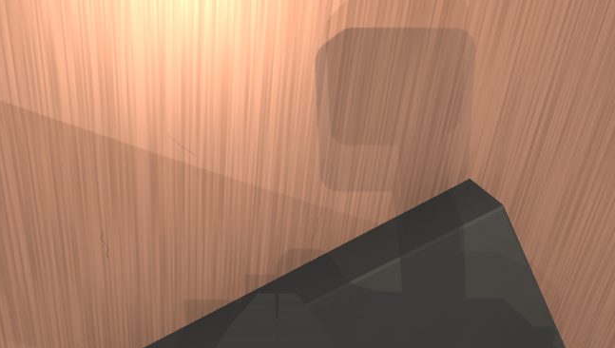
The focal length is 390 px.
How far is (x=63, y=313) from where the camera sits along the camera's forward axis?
0.475ft

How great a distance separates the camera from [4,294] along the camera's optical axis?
0.140 metres

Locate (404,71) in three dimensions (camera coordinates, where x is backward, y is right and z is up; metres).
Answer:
(-0.123, 0.030, 0.032)

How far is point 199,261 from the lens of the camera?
141 millimetres

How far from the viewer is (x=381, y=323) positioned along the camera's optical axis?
12.9 cm

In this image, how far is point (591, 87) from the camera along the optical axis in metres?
0.130

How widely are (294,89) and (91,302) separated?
0.109 meters

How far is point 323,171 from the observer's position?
0.133m

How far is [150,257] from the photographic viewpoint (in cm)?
13.9

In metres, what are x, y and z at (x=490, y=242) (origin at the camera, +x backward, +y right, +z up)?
(-0.121, 0.054, -0.021)

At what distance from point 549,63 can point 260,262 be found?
0.116 metres

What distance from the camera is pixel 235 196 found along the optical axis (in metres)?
0.133

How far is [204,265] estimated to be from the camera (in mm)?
142

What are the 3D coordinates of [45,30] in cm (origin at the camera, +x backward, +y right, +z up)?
(-11.0, -7.7, 4.2)
